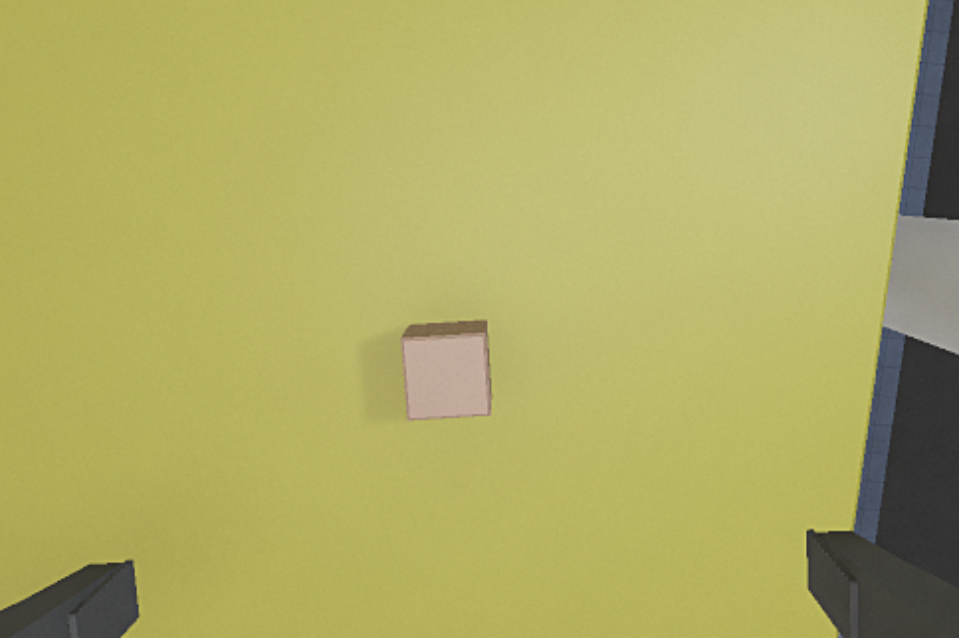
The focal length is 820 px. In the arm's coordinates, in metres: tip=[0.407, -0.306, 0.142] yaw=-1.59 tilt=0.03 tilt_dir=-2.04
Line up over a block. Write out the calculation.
Block: at (446, 369)
Where the gripper would land: (488, 331)
Gap right in the image ≈ -0.013 m
Gap up in the image ≈ -0.007 m
Image right, in the arm's axes = (cos(yaw), sin(yaw)) = (cos(-1.59), sin(-1.59)) = (-0.019, -1.000)
Image up, in the arm's axes = (-sin(yaw), cos(yaw)) = (1.000, -0.019)
Move = gap right * image right + gap up * image up = -0.013 * (-0.019, -1.000) + (-0.007) * (1.000, -0.019) = (-0.007, 0.013) m
New position = tip + move = (0.407, -0.306) + (-0.007, 0.013) = (0.400, -0.293) m
Length of the move = sqrt((-0.007)^2 + 0.013^2) = 0.015 m
Lined up before the move (within 0.02 m)? 0.015 < 0.02, so yes
